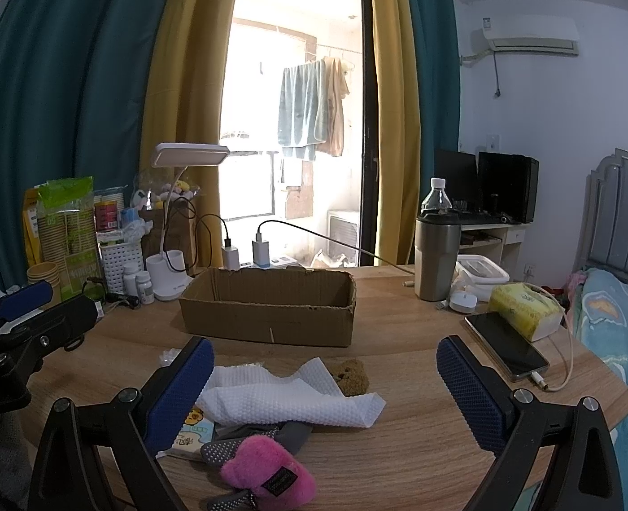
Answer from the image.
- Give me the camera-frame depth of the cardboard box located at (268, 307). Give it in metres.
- 0.35 m
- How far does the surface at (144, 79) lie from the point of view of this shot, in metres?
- 0.58 m
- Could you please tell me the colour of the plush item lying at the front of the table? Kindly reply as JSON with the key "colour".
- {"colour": "pink"}
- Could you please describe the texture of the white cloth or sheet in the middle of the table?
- It has a fine, dimpled texture across its surface.
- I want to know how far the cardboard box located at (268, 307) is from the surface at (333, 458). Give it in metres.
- 0.20 m
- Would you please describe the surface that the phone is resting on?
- The phone is resting on a light brown table with a wood-grain finish.
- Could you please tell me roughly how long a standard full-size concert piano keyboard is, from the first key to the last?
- A standard 88-key piano keyboard is roughly 1.2 metres long, or about 4 feet.
